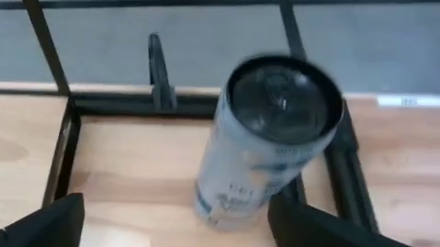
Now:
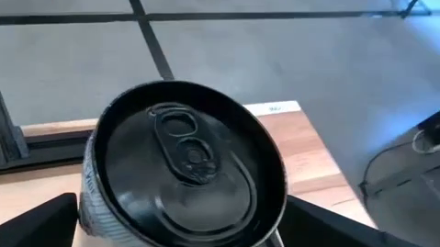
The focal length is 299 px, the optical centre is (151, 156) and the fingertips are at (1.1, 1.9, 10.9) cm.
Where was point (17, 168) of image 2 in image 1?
[168, 116]
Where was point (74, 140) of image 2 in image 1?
[207, 101]
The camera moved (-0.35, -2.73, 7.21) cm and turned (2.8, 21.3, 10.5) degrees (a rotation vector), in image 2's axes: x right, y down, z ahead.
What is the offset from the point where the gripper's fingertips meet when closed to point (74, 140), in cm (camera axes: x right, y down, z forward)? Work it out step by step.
In image 1: (207, 101)
Lens distortion: small
With the camera's turn undone = (207, 101) rotated by (-2.8, -21.3, -10.5) degrees = (85, 117)
Parallax in y = 117 - 140 = -23 px
Pixels from centre = 117 - 156 = -39 px
Depth = (focal length * move down - pixels from centre * move ahead) / parallax = (299 * (-2.73) - (-39) * 7.21) / (-23) = (-816.27 - (-281.19)) / (-23) = -535.08 / (-23) = 23.3 cm
Right of the camera = (x - centre x) * depth / focal length = (74 - 151) * 23.3 / 299 = -6.0 cm
Down from the camera = (y - centre y) * depth / focal length = (140 - 156) * 23.3 / 299 = -1.2 cm
Offset = (right, down, depth) - fingertips = (-6.0, -1.2, 23.3) - (1.1, 1.9, 10.9) = (-7.1, -3.1, 12.4) cm
Between the fingers? no
